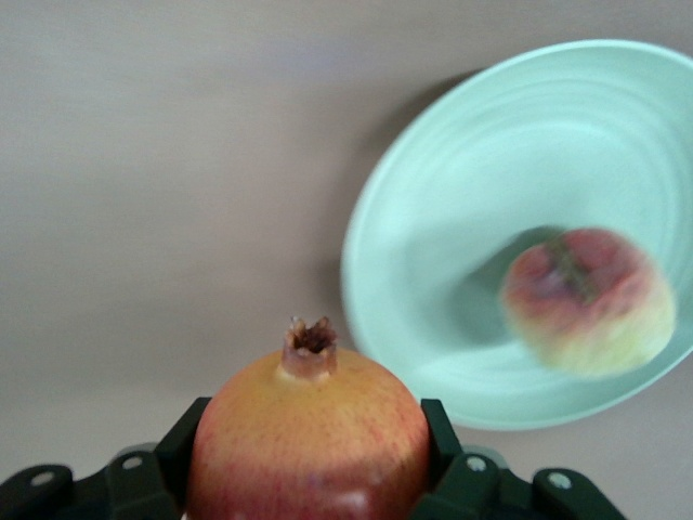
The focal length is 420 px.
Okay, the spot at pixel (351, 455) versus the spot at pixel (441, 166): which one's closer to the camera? The spot at pixel (351, 455)
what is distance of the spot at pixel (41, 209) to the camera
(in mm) 236 millimetres
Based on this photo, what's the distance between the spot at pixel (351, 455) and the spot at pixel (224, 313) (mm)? 178 millimetres
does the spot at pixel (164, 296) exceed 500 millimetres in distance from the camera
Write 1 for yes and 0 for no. 0
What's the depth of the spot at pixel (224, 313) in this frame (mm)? 265 millimetres
